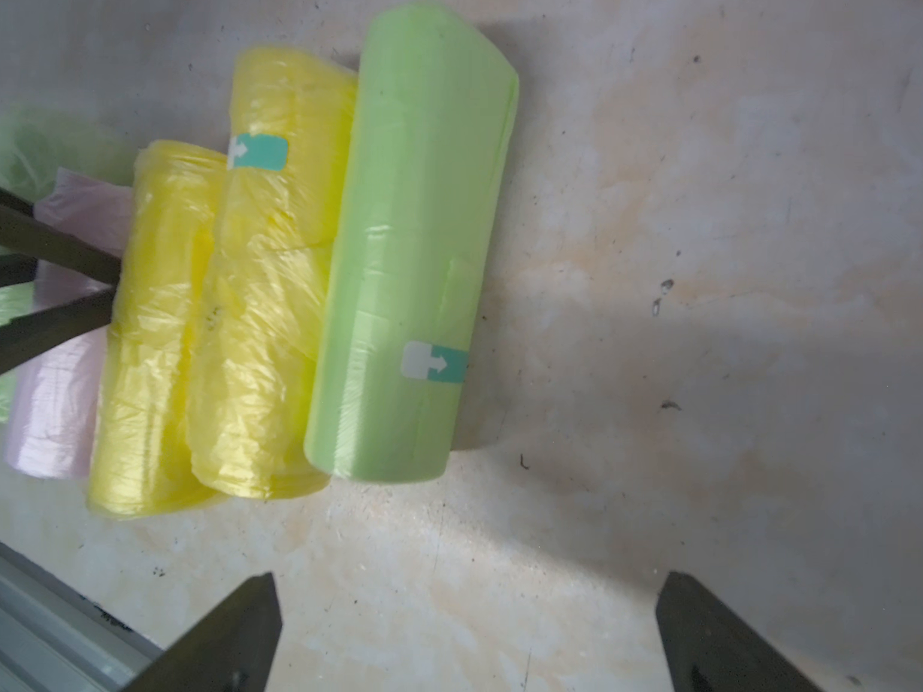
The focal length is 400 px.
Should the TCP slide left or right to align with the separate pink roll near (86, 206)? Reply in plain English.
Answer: To bring the tool in line with the separate pink roll near (86, 206), nudge it left.
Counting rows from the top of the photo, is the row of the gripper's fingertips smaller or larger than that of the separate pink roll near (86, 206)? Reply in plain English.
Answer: The row number is larger for the gripper's fingertips.
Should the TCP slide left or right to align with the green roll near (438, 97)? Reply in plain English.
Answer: To bring the tool in line with the green roll near (438, 97), nudge it left.
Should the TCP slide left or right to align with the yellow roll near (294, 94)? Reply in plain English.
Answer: To bring the tool in line with the yellow roll near (294, 94), nudge it left.
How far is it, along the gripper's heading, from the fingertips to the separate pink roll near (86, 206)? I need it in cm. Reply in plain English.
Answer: Along the gripper's pointing direction, the separate pink roll near (86, 206) lies ahead of the fingertips by 10.9 cm.
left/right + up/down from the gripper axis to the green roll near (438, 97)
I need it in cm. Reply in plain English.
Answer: Aligning the claw with the green roll near (438, 97) in the gripper frame takes 1.0 cm left and 9.7 cm up.
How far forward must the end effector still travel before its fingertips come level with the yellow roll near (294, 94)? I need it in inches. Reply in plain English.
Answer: The along-axis distance from the fingertips to the yellow roll near (294, 94) works out to 3.2 in.
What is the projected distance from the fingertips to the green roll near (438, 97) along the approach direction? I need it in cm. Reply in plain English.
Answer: For the fingertips to be even with the green roll near (438, 97), the arm must advance 6.4 cm.
